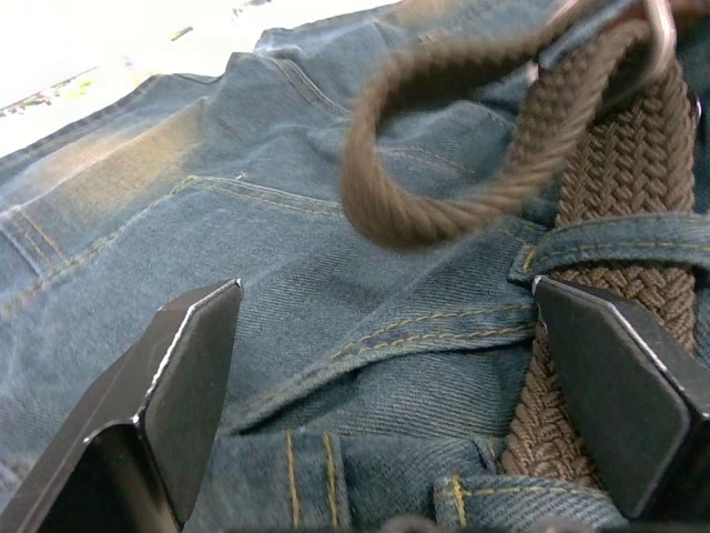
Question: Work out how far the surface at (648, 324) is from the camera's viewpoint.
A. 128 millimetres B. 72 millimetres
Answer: B

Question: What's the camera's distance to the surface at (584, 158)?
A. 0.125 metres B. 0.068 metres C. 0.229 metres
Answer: A

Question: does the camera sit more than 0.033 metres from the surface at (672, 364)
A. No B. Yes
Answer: B

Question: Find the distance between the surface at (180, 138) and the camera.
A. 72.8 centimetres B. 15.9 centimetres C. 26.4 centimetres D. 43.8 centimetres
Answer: C

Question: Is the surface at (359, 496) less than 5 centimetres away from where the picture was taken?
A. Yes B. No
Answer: B

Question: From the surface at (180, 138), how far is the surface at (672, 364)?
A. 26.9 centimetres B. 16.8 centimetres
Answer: A

